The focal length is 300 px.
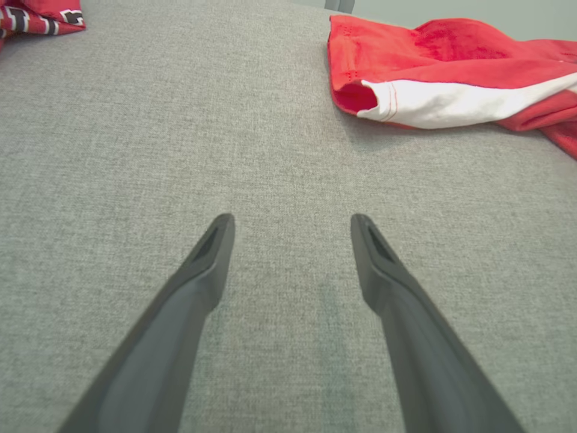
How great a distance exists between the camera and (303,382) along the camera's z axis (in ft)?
0.373

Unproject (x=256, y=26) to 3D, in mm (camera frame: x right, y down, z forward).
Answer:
(-29, -174, 259)

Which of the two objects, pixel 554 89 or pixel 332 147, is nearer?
pixel 332 147

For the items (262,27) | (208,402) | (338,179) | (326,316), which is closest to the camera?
(208,402)

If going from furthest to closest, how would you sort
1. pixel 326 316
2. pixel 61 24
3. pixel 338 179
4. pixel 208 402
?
1. pixel 61 24
2. pixel 338 179
3. pixel 326 316
4. pixel 208 402

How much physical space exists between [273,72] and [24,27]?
0.172 m

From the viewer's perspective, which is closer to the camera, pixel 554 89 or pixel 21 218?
pixel 21 218

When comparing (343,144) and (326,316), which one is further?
(343,144)

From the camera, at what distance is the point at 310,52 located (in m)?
0.242

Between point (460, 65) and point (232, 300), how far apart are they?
214 millimetres

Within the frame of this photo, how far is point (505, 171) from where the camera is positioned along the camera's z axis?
19.2 centimetres

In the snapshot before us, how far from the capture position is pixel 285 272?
0.132m

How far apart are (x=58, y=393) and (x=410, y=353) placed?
0.378 feet

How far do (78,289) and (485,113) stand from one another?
256 mm

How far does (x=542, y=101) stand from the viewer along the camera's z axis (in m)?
0.205

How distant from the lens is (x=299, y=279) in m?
0.131

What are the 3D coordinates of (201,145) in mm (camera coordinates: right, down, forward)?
(-48, -39, 160)

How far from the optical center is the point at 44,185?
131mm

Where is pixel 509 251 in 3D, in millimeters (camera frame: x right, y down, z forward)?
(120, 19, 159)

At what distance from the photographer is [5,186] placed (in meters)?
0.127

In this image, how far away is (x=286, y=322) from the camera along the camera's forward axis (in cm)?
12.2

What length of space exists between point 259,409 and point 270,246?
6.4cm

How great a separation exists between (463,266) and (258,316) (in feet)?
0.347
